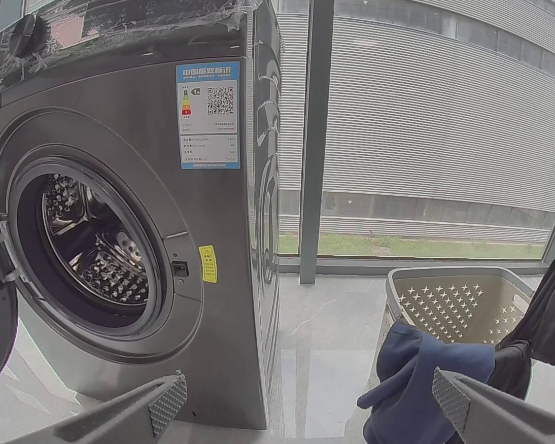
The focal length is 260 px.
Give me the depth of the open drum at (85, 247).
60 cm
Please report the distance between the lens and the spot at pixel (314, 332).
84 cm
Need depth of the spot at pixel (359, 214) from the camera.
113 cm
